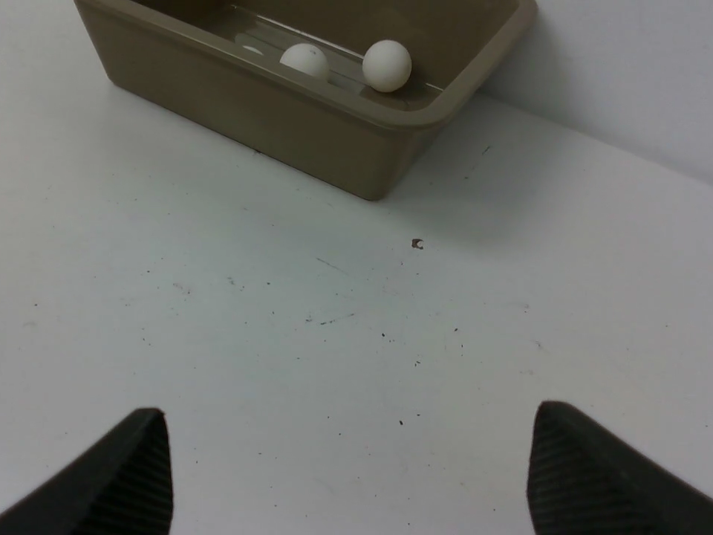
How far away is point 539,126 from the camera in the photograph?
573 millimetres

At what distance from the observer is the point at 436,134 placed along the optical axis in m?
0.524

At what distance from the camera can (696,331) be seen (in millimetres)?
429

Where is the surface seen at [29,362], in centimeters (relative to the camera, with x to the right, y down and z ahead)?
(-16.7, 4.8, 33.9)

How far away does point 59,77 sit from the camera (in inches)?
20.43

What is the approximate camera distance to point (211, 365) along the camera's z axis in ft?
1.164

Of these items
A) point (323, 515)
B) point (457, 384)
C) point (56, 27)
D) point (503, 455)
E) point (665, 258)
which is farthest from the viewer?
point (56, 27)

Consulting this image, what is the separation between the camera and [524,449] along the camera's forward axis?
350 mm

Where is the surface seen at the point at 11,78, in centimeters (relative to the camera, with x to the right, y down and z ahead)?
(-26.3, -14.4, 50.8)

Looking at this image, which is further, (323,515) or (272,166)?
(272,166)

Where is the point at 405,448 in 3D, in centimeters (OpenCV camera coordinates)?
(2.5, 9.1, 33.9)

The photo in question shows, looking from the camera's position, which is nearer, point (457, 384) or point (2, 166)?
point (457, 384)

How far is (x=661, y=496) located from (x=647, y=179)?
50.3cm

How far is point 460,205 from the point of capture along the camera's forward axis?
0.483 meters

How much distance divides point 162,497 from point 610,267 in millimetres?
406

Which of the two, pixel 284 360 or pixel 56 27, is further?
pixel 56 27

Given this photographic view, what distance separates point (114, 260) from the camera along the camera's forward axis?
1.302 ft

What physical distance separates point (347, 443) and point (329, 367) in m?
0.047

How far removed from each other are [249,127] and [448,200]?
15.0 cm

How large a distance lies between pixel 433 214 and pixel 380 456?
19.5 cm

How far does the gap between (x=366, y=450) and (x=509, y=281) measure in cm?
16.0

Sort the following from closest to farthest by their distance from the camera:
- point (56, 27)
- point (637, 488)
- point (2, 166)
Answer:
point (637, 488), point (2, 166), point (56, 27)

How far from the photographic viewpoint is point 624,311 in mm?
432
